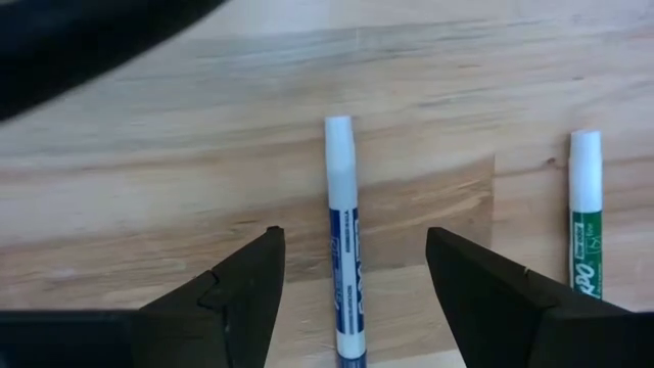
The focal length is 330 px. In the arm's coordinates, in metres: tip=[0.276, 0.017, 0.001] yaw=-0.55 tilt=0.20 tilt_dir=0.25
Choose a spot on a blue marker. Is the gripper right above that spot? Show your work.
Blue marker: at (344, 296)
Going straight down, the gripper lands at: (356, 240)
Offset right in the picture ≈ -0.004 m
Offset up in the picture ≈ -0.021 m
Picture right, in the arm's axes = (cos(yaw), sin(yaw)) = (cos(-0.55), sin(-0.55)) = (0.853, -0.523)
Picture up, in the arm's axes = (-sin(yaw), cos(yaw)) = (0.523, 0.853)
Move = offset right * picture right + offset up * picture up = -0.004 * (0.853, -0.523) + (-0.021) * (0.523, 0.853) = (-0.014, -0.016) m
Target = tip + move = (0.276, 0.017) + (-0.014, -0.016) = (0.262, 0.001) m
Length of the move = sqrt((-0.014)^2 + (-0.016)^2) = 0.021 m
Lined up (within 0.02 m)? 0.021 >= 0.02, so no
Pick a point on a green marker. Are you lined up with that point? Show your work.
Green marker: at (586, 230)
Going straight down, the gripper lands at: (356, 240)
Offset right in the picture ≈ 0.091 m
Offset up in the picture ≈ -0.001 m
Picture right, in the arm's axes = (cos(yaw), sin(yaw)) = (cos(-0.55), sin(-0.55)) = (0.853, -0.523)
Picture up, in the arm's axes = (-sin(yaw), cos(yaw)) = (0.523, 0.853)
Move = offset right * picture right + offset up * picture up = 0.091 * (0.853, -0.523) + (-0.001) * (0.523, 0.853) = (0.077, -0.048) m
Target = tip + move = (0.276, 0.017) + (0.077, -0.048) = (0.353, -0.031) m
Length of the move = sqrt(0.077^2 + (-0.048)^2) = 0.091 m
Lined up (within 0.02 m)? 0.091 >= 0.02, so no
